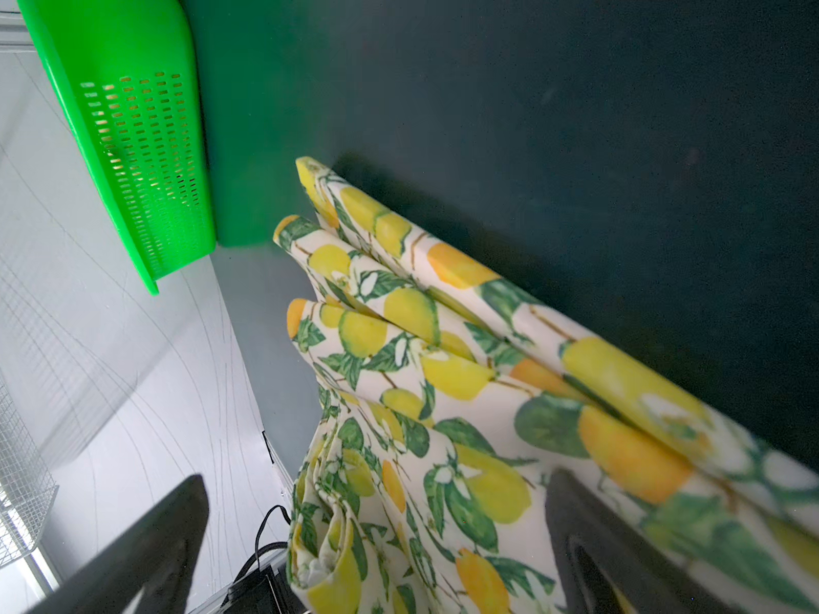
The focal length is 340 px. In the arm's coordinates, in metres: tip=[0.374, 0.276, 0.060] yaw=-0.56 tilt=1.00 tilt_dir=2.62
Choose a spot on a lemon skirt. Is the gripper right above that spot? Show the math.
Lemon skirt: pixel (456, 371)
Spot straight below the gripper: (451, 440)
Offset right in the picture ≈ -0.004 m
Offset up in the picture ≈ 0.023 m
Picture right, in the arm's axes = (cos(yaw), sin(yaw)) = (cos(-0.56), sin(-0.56)) = (0.847, -0.531)
Picture up, in the arm's axes = (-sin(yaw), cos(yaw)) = (0.531, 0.847)
Move = offset right × picture right + offset up × picture up = -0.004 × (0.847, -0.531) + 0.023 × (0.531, 0.847) = (0.009, 0.022) m
New position = tip + move = (0.374, 0.276) + (0.009, 0.022) = (0.383, 0.298) m
Distance to move = √(0.009² + 0.022²) = 0.024 m
Lined up (within 0.02 m)? 0.024 ≥ 0.02, so no
